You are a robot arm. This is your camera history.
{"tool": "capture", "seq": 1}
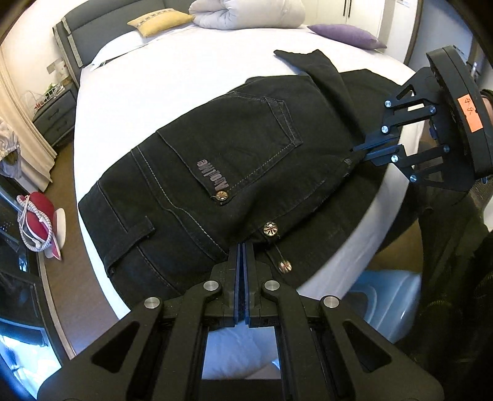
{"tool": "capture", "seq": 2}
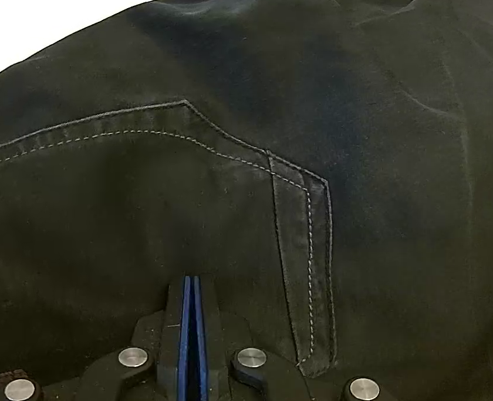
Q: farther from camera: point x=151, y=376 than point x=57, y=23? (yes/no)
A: No
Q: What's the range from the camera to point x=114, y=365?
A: Roughly 7.0 cm from the viewpoint.
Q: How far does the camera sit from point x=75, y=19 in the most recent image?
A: 18.0 cm, roughly.
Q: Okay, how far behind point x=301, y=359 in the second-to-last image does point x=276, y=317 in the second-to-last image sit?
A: Approximately 2.7 cm.
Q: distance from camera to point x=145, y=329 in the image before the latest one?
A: The camera is 4.8 cm from point x=145, y=329 in the image before the latest one.
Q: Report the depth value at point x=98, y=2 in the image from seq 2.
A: It's roughly 19.1 cm from the lens.
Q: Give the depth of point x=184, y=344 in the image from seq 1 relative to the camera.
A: Its depth is about 4.5 cm.
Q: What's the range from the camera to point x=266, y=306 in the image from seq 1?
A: Estimated at 7.0 cm.
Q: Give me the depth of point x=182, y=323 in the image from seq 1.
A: That's 5.5 cm.
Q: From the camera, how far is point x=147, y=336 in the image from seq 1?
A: Its depth is about 4.6 cm.
